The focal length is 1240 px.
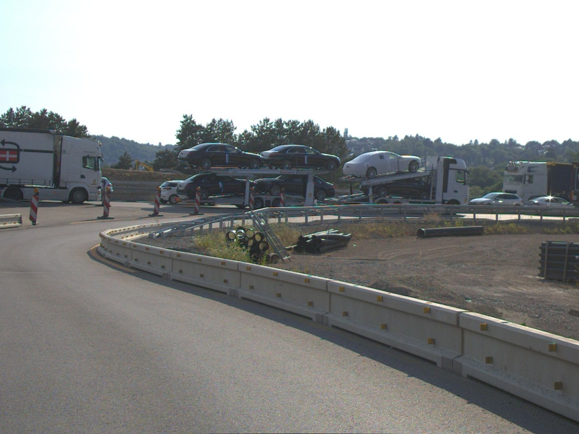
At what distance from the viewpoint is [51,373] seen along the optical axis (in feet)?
34.3

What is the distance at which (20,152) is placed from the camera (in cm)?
6787

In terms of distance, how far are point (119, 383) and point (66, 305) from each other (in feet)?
22.1

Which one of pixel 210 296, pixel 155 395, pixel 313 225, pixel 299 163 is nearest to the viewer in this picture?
pixel 155 395

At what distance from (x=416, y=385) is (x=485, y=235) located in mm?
60231

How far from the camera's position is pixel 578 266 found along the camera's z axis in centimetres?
3202

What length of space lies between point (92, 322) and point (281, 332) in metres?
2.41

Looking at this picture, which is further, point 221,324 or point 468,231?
point 468,231

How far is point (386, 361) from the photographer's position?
11.2 m

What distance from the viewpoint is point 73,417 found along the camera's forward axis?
8359 mm

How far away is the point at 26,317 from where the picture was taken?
14920mm

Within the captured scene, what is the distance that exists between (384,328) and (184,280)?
30.6ft

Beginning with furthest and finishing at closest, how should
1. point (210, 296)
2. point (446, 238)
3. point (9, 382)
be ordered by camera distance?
point (446, 238)
point (210, 296)
point (9, 382)

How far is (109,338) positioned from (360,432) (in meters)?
5.57

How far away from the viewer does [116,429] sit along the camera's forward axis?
8.00 meters

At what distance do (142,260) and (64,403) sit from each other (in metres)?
16.7

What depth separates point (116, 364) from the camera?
11.1 metres

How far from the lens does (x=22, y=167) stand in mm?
67913

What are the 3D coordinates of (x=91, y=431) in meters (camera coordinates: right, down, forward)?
(-1.27, 1.37, 7.95)

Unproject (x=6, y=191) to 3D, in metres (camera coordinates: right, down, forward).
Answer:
(-14.98, -1.34, 65.69)

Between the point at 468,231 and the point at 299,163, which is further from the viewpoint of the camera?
the point at 299,163

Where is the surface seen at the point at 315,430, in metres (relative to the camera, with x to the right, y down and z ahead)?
(0.16, 1.34, 7.84)

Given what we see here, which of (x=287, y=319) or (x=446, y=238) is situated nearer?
(x=287, y=319)
